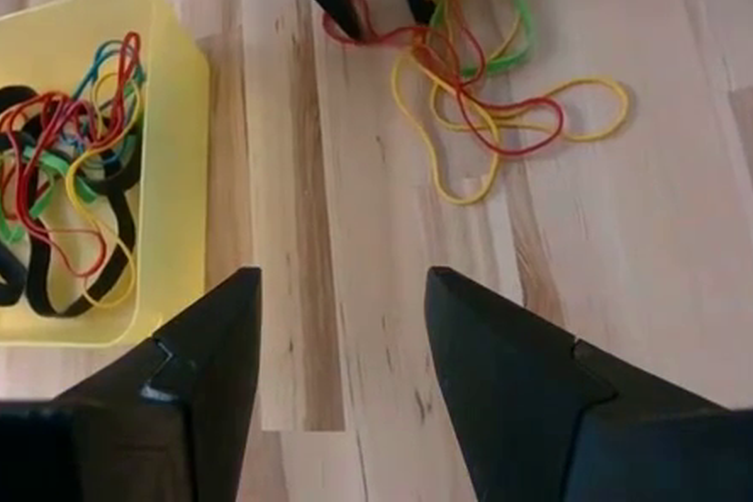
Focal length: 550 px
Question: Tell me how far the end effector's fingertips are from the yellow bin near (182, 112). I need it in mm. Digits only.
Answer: 208

